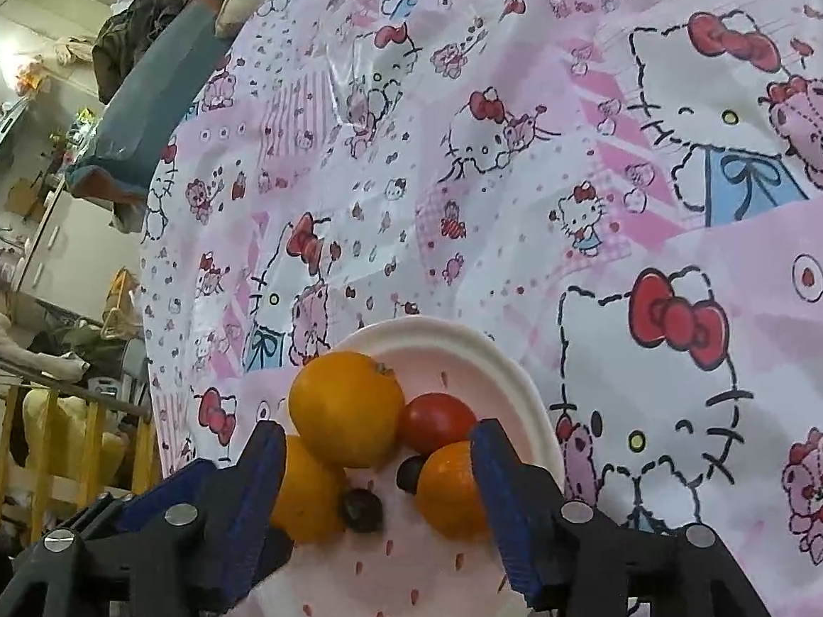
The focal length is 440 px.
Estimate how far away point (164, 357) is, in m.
0.46
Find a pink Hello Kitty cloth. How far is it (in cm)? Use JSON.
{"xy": [632, 118], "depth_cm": 17.6}
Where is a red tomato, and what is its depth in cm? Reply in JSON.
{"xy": [435, 422], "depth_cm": 19.3}
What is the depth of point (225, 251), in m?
0.42
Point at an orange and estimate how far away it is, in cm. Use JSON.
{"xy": [344, 399], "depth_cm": 20.6}
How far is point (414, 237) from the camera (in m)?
0.24
